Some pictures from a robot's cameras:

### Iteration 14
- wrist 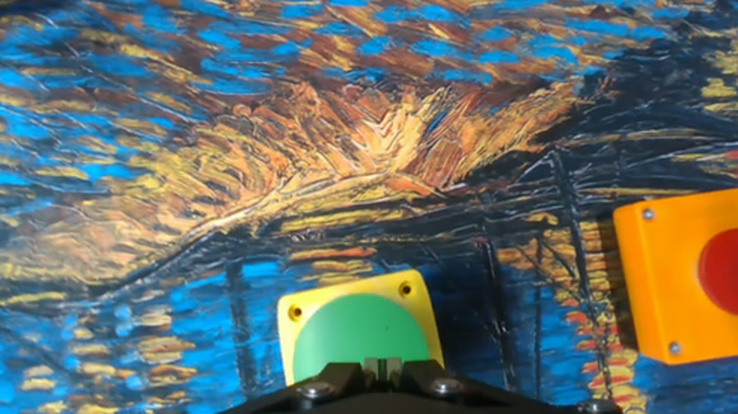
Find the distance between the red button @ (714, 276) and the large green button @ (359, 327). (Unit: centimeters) Approx. 15.9 cm
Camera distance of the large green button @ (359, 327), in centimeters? Approx. 29.9 cm
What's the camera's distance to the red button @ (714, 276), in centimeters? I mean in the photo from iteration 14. Approx. 29.8 cm

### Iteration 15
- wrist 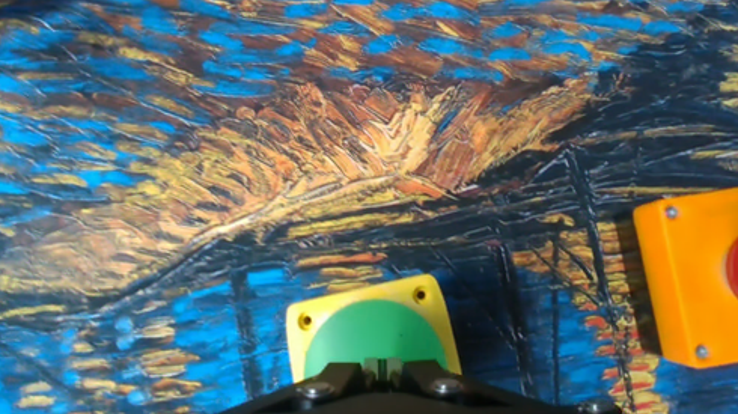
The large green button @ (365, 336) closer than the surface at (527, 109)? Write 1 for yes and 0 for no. 1
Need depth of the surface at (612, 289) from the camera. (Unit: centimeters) Approx. 37.0 cm
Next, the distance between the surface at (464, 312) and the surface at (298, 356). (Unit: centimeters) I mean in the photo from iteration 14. Approx. 12.1 cm
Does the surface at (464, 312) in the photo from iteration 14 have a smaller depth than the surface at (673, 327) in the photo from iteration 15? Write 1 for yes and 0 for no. 0
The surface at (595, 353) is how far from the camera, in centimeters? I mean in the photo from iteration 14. Approx. 38.1 cm
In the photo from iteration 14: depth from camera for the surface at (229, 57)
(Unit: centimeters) Approx. 40.2 cm
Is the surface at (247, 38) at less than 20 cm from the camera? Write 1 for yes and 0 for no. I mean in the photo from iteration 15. 0
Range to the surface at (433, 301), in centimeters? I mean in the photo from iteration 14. Approx. 38.6 cm
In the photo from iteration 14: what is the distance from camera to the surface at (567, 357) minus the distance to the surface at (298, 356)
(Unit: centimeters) Approx. 8.2 cm
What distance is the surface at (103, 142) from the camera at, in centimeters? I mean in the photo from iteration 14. Approx. 40.0 cm
